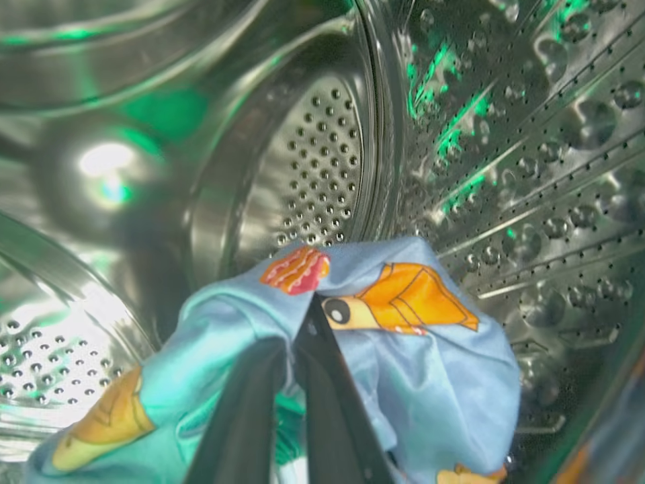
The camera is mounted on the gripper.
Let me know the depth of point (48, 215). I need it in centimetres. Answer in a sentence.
Point (48, 215) appears at a camera distance of 22.9 cm.

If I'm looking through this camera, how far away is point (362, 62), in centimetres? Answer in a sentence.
Measured from the camera, point (362, 62) is 30.6 cm away.

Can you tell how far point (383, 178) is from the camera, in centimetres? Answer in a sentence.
Along the camera's viewing axis, point (383, 178) is 34.7 cm out.

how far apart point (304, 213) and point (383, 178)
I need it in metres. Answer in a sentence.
The direct distance between point (304, 213) and point (383, 178) works out to 0.090 m.

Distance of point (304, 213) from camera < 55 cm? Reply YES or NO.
YES

